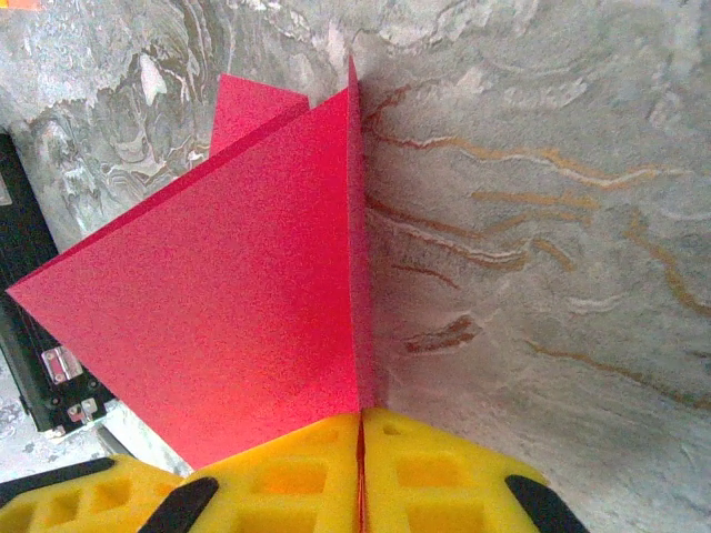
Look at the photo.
Estimate how far the spot at pixel (416, 73) lies from the spot at pixel (484, 215) in the physical scene.

3.1 cm

Give me the depth of the spot at pixel (484, 215).

8.5 cm

Depth to the spot at pixel (188, 332), please.

12.4 cm

Compare the depth of the spot at pixel (57, 100) and the spot at pixel (588, 324); which is closer to the camera?

the spot at pixel (588, 324)

Compared to the spot at pixel (416, 73), how much farther from the lens is the spot at pixel (8, 237)?

30.7 cm

How far is the spot at pixel (31, 72) from me, looking through this camera?

28.6 cm

What's the spatial distance between the spot at pixel (188, 332) and the spot at pixel (31, 72)?

27.7 cm

